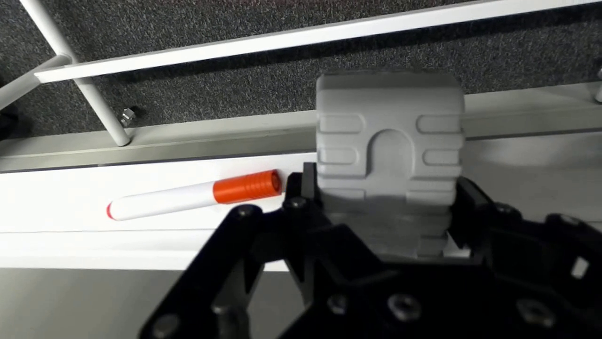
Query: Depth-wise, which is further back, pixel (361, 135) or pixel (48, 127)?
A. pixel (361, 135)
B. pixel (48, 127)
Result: B
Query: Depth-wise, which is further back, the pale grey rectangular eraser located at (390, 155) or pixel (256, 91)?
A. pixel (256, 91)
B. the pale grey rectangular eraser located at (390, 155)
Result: A
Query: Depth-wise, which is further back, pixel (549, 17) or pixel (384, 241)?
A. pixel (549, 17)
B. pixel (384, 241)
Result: A
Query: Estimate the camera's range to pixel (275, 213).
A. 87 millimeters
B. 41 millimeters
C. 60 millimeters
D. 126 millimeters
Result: D
